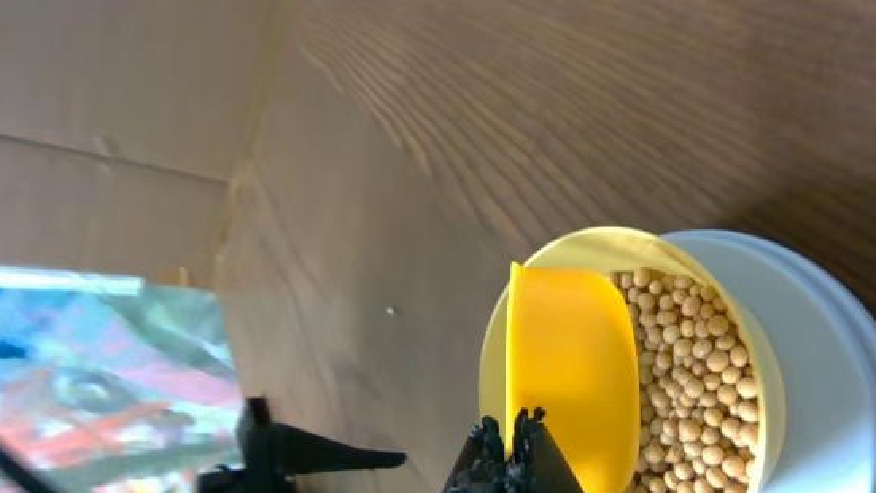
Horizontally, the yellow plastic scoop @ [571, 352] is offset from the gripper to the right.
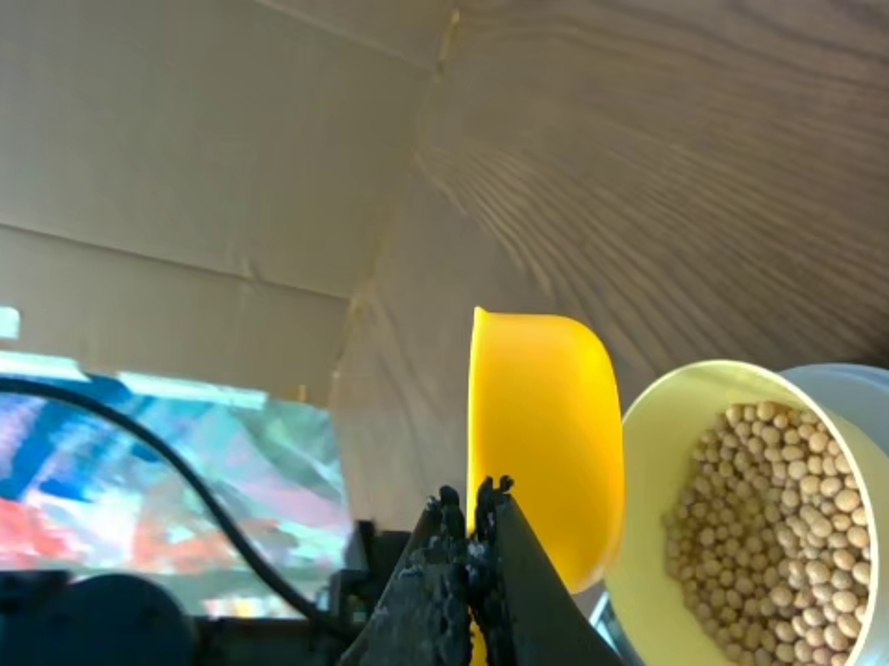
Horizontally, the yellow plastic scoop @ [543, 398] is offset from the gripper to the right.
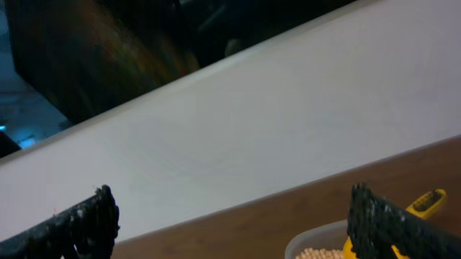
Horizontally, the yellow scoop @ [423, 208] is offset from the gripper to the right.
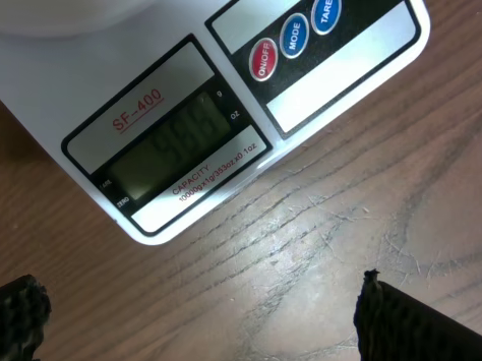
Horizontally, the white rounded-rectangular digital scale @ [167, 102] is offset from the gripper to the left.
